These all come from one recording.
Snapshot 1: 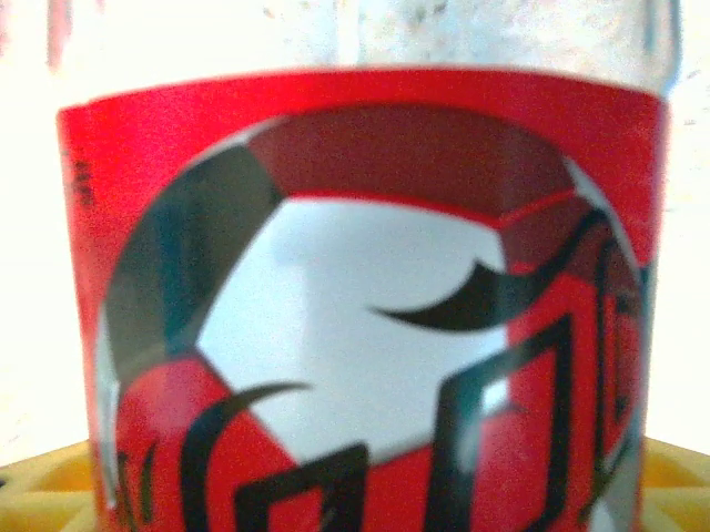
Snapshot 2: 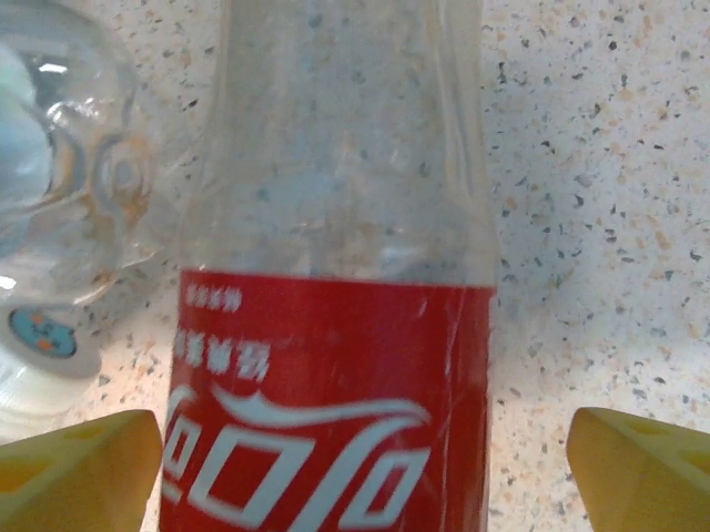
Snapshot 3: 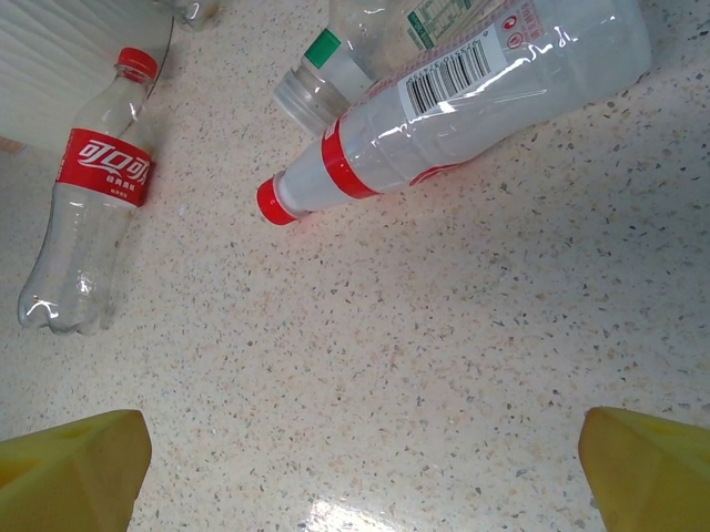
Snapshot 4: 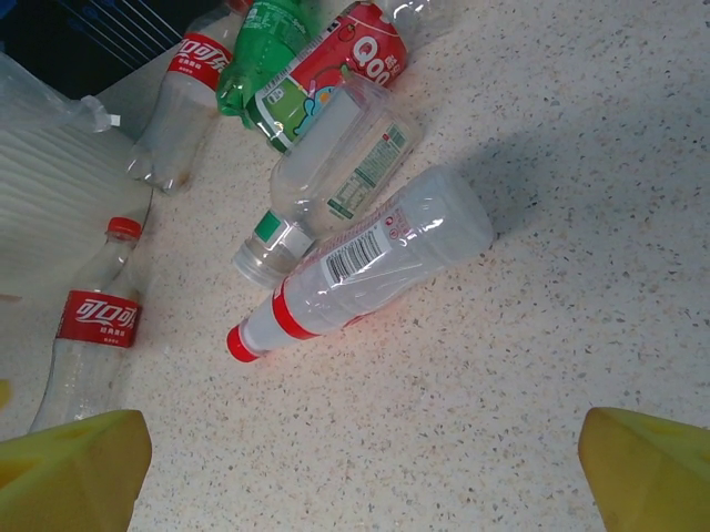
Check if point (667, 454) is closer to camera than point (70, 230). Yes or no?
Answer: yes
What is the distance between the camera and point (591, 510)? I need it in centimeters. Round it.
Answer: 20 centimeters
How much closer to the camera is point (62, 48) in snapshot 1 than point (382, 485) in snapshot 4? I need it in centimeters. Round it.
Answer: 13 centimeters
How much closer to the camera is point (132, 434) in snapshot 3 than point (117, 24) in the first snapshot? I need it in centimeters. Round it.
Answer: 4 centimeters
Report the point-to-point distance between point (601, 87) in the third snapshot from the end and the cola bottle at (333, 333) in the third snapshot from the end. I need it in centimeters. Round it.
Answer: 11 centimeters
